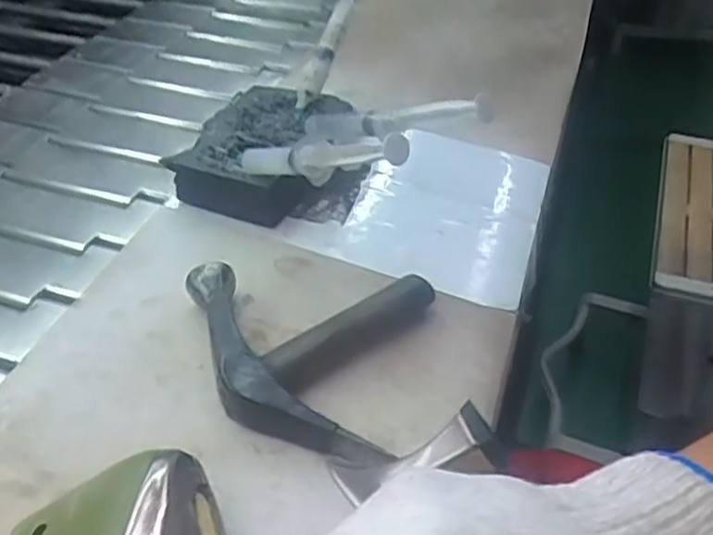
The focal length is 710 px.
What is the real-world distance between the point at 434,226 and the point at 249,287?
137 mm

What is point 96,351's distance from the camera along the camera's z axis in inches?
15.20

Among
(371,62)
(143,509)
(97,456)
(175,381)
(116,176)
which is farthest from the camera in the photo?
(371,62)

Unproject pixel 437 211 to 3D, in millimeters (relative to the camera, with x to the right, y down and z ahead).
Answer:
(57, -39, 498)

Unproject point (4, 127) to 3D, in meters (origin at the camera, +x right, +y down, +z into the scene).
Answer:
(-0.337, -0.134, 0.679)

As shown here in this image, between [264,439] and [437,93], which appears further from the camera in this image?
[437,93]

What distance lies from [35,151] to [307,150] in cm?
37.3

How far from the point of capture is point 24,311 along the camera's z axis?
488 mm

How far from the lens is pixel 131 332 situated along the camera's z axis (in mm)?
399

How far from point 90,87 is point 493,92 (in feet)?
1.362

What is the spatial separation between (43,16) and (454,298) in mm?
778

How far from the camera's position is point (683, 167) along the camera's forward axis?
3.324 ft

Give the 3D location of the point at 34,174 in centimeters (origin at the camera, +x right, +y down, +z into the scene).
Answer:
(-28.4, -8.2, 62.6)

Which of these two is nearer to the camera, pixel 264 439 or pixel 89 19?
pixel 264 439

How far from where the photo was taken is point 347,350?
0.382 meters

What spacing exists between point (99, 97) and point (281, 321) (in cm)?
43.3

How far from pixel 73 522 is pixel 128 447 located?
0.237 feet

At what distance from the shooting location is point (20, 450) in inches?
13.41

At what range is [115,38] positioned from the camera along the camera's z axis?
2.784 ft

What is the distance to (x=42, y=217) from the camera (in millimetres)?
571

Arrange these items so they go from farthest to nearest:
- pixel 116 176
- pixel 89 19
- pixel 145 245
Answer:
pixel 89 19, pixel 116 176, pixel 145 245

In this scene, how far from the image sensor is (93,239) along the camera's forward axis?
21.52 inches
